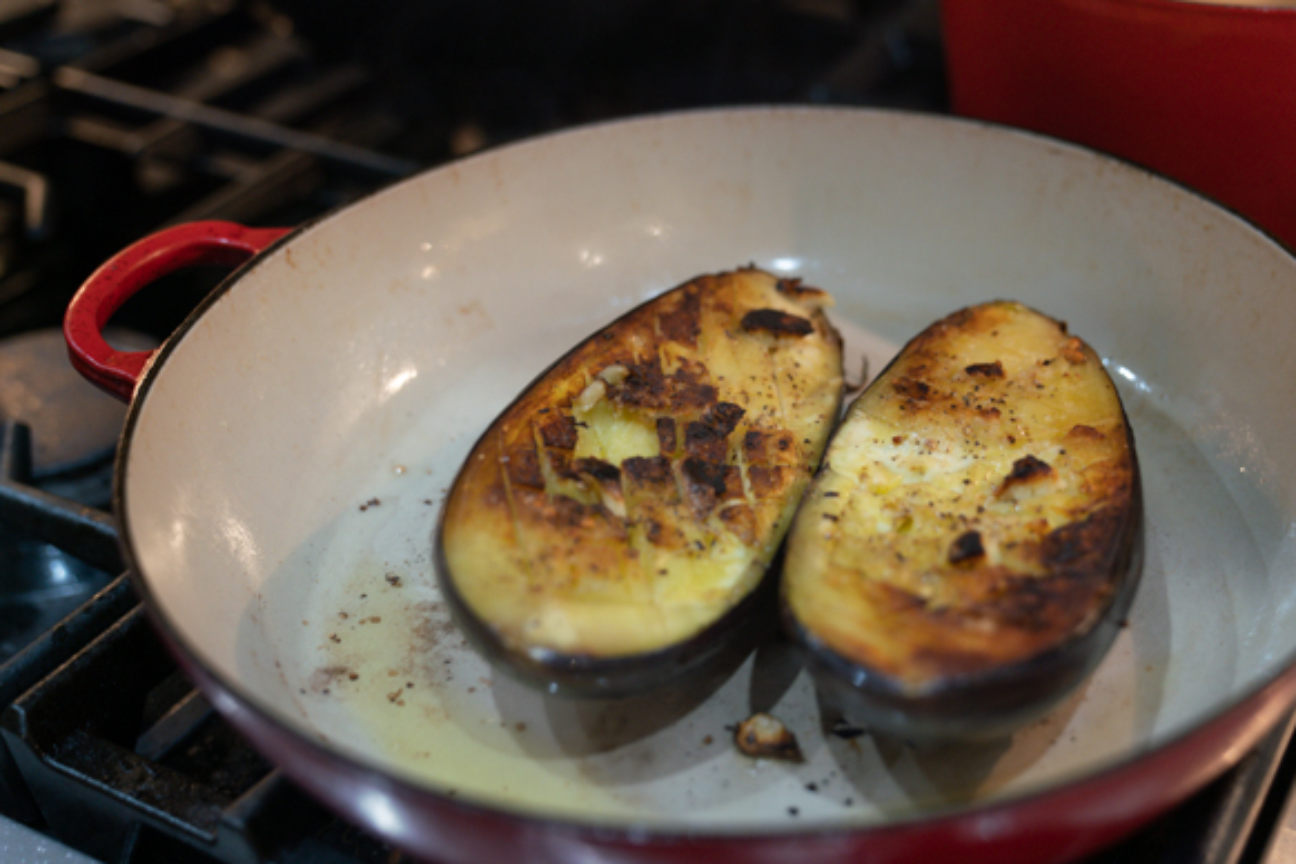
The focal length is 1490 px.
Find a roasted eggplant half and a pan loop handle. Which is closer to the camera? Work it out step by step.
Roasted eggplant half: at (969, 533), depth ≈ 31.5 cm
Pan loop handle: at (139, 277), depth ≈ 36.6 cm
Depths: 31.5 < 36.6
Closer: roasted eggplant half
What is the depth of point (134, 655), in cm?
33.6
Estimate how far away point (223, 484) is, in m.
0.35
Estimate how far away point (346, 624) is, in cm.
34.5
